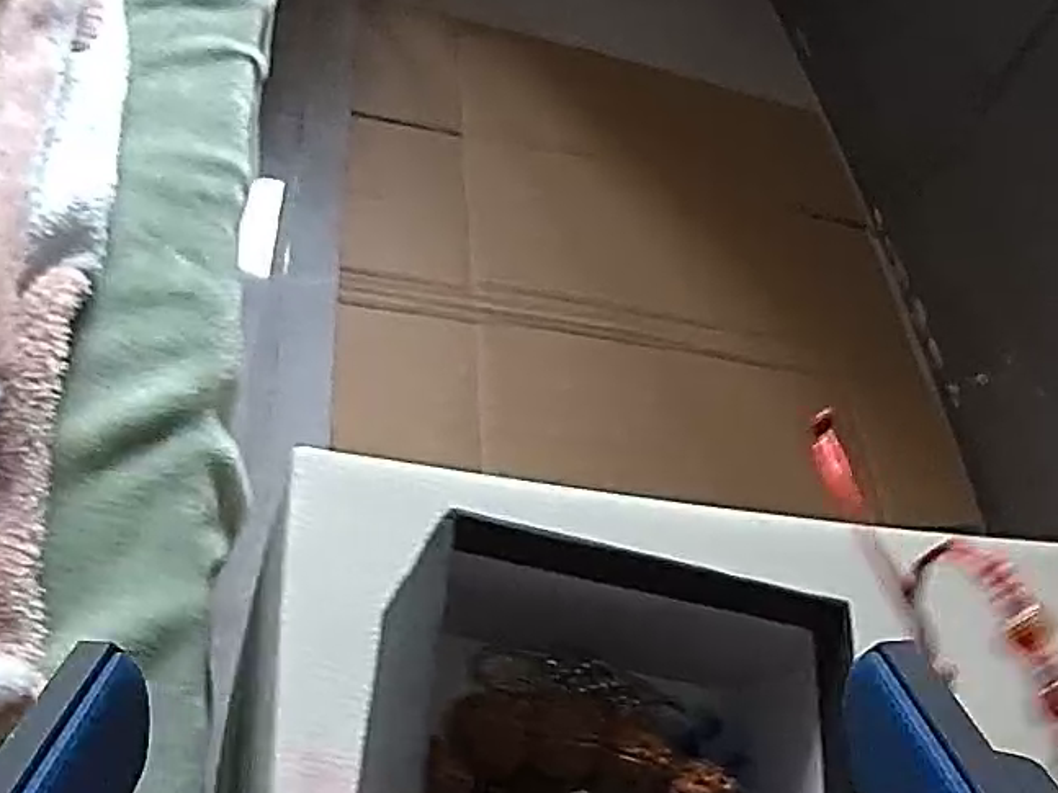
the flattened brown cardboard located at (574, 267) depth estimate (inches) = 40.1
